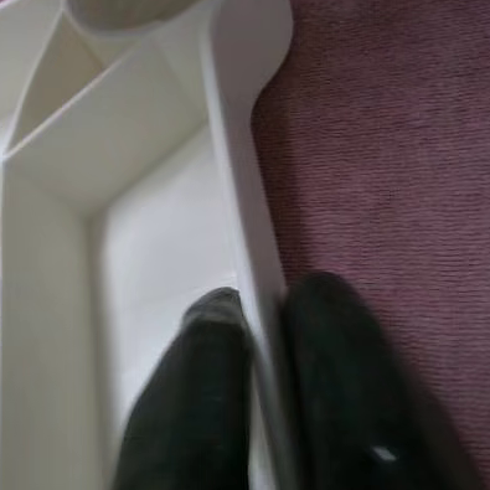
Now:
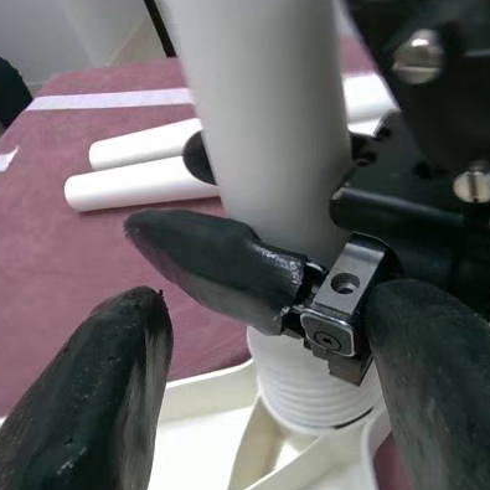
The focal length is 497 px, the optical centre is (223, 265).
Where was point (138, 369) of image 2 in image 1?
on the gripper
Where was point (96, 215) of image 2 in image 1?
out of view
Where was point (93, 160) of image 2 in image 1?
out of view
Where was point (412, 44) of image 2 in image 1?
out of view
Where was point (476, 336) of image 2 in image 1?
on the gripper
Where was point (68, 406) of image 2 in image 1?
on the gripper
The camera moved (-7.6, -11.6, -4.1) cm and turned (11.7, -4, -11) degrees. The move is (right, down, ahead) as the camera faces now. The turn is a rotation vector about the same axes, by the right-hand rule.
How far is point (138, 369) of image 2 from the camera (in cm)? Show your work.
Match in image 1: it moves with the camera, so can't triangulate
Depth ≈ 7.4 cm
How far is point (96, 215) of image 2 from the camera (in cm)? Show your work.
Match in image 1: out of view, so can't triangulate
Depth ≈ 38.5 cm
